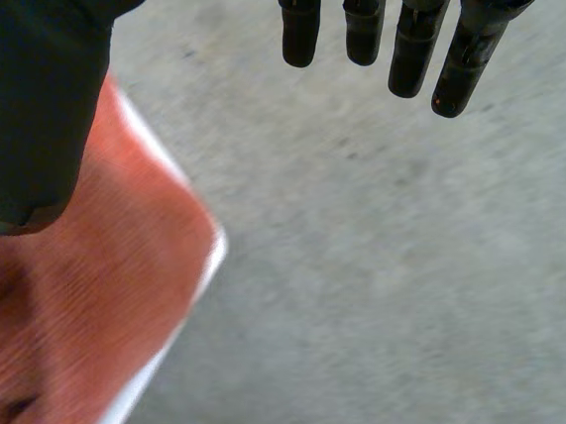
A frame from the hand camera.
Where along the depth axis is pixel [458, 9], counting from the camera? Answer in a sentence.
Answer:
The camera is separated from pixel [458, 9] by 46.0cm.
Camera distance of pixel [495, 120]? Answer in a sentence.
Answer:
From the viewpoint of this photo, pixel [495, 120] is 49.1cm away.
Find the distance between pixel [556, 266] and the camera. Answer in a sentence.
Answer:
The camera sees pixel [556, 266] at a depth of 53.7cm.
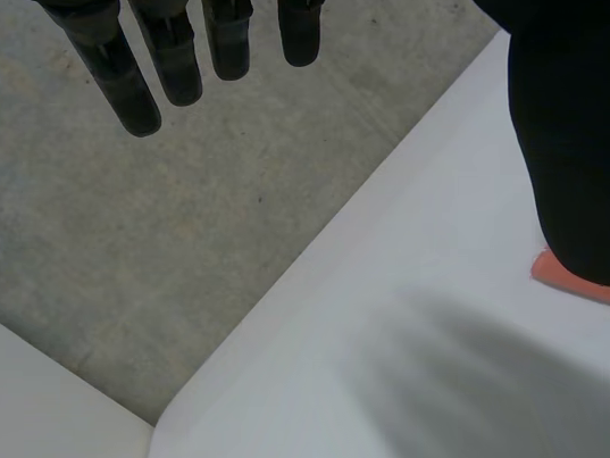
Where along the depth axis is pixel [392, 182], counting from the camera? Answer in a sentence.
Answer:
The camera is separated from pixel [392, 182] by 57.3cm.
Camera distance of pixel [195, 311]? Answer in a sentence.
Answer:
From the viewpoint of this photo, pixel [195, 311] is 66.1cm away.
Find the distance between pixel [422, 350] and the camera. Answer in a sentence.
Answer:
The camera sees pixel [422, 350] at a depth of 28.7cm.
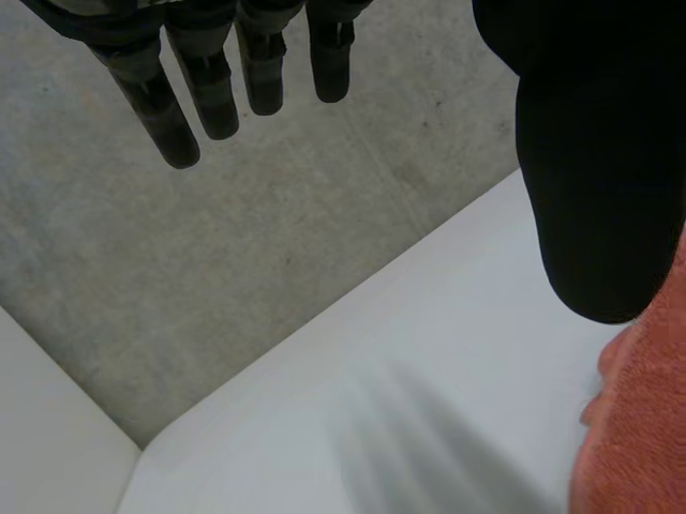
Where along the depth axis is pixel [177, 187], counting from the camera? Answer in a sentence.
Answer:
The camera is separated from pixel [177, 187] by 61.5cm.
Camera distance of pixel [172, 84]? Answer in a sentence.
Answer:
From the viewpoint of this photo, pixel [172, 84] is 59.1cm away.
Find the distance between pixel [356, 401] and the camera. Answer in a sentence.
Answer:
The camera sees pixel [356, 401] at a depth of 39.8cm.
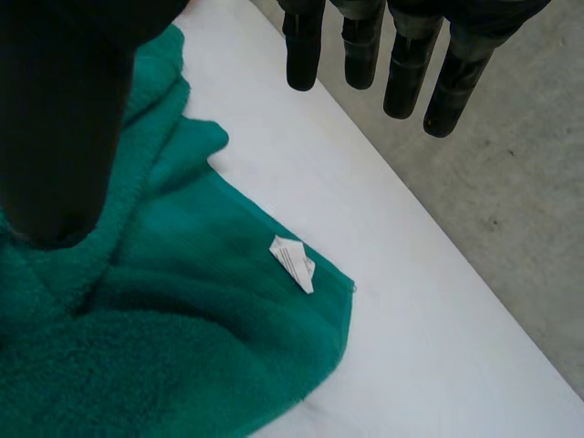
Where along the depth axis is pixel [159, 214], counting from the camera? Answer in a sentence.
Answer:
The camera is separated from pixel [159, 214] by 26.4cm.
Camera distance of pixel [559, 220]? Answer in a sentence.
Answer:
From the viewpoint of this photo, pixel [559, 220] is 55.3cm away.
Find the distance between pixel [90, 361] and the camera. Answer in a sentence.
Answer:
The camera sees pixel [90, 361] at a depth of 13.7cm.
